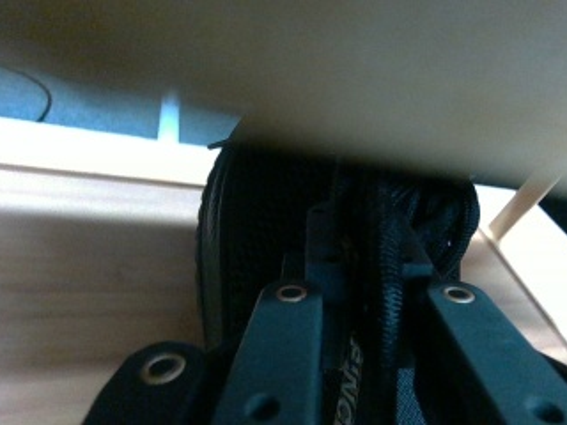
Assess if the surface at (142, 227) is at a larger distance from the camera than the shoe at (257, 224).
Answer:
yes
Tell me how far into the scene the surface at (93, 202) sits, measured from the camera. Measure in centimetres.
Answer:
24.7cm
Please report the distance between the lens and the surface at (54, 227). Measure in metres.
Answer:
0.226m
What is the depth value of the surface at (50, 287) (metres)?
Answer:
0.199m
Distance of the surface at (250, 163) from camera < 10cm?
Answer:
no
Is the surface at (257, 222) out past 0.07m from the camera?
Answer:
yes
